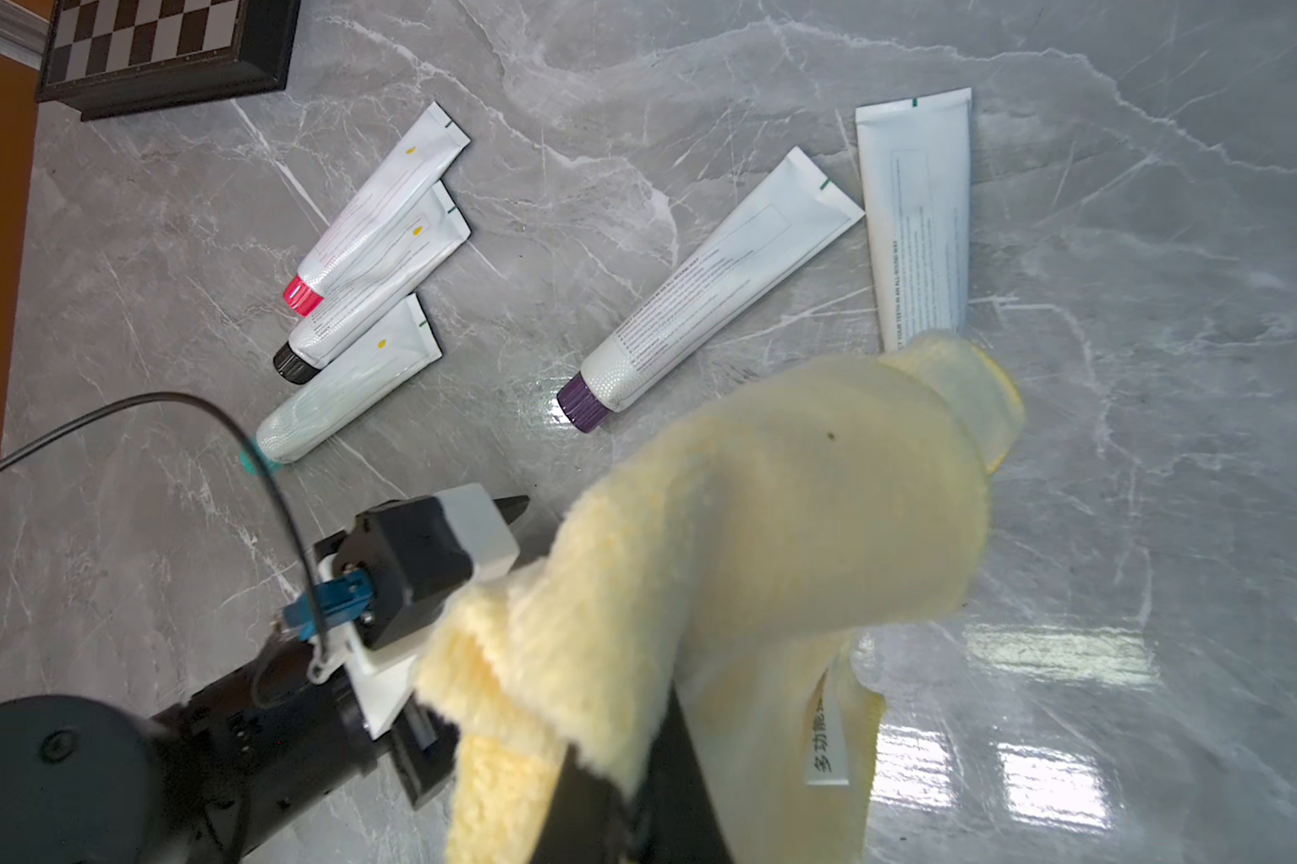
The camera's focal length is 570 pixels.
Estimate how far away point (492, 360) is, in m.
0.35
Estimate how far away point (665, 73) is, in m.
0.33
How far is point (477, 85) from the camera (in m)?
0.39
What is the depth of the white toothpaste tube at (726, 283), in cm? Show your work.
Actual size ≈ 17.1 cm
Opposite edges: (581, 430), (829, 180)
Size in pixels = sqrt((829 - 581)^2 + (430 - 180)^2) = 352 px
Distance = focal length * actual size / size in pixels = 570 * 17.1 / 352 = 27.7 cm
